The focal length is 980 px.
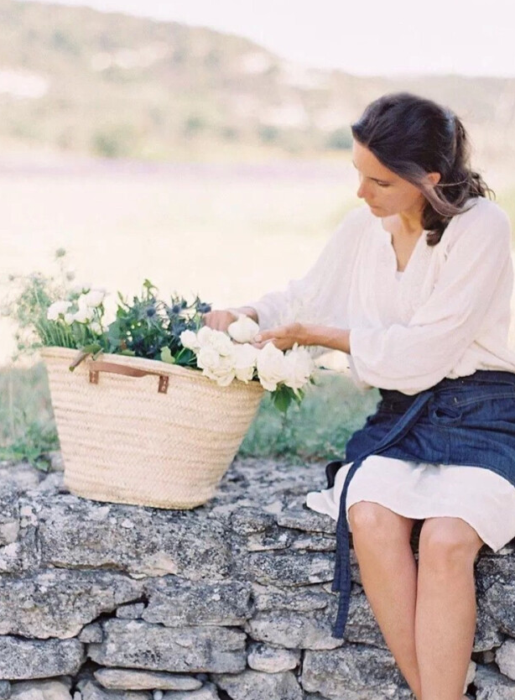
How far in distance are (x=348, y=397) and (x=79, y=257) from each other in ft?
10.4

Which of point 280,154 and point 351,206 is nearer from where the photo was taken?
point 351,206

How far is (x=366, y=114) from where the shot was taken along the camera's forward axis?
258 cm

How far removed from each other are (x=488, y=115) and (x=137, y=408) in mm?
9823

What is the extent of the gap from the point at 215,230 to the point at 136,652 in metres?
5.31

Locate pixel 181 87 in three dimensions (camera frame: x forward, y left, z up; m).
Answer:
(15.52, 1.16, 4.01)

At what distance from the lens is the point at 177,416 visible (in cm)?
255

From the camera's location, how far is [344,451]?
3284mm

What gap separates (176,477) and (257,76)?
559 inches

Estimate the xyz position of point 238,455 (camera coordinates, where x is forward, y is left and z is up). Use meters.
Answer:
(3.37, 0.06, -0.36)

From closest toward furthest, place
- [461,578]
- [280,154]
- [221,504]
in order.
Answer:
1. [461,578]
2. [221,504]
3. [280,154]

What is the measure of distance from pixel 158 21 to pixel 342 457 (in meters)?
14.3

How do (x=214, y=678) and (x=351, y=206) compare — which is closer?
(x=214, y=678)

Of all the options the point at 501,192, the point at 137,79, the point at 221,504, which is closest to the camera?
the point at 221,504

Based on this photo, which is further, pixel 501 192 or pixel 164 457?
pixel 501 192

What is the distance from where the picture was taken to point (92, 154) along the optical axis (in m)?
12.6

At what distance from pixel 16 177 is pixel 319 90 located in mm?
7651

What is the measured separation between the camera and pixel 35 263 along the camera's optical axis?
621 centimetres

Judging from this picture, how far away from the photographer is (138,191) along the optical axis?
28.5 feet

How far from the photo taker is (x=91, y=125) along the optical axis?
13485mm

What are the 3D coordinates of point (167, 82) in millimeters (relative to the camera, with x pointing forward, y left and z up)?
(15470, 1376, 4070)

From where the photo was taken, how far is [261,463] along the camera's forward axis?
10.8ft

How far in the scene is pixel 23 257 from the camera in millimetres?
6332
